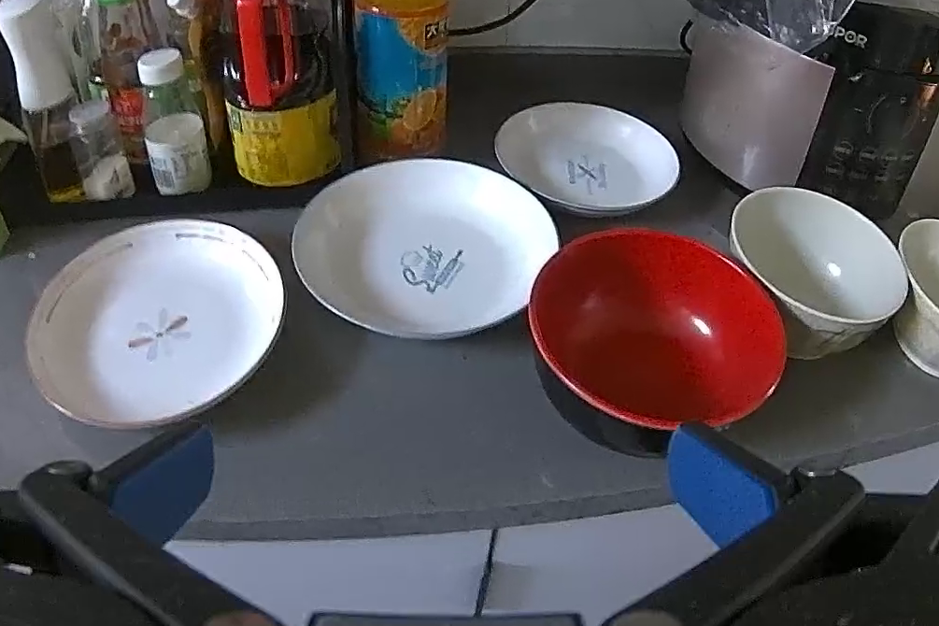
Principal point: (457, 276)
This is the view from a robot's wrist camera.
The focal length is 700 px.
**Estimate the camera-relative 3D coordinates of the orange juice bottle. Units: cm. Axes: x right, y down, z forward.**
(-3.5, -20.5, 54.5)

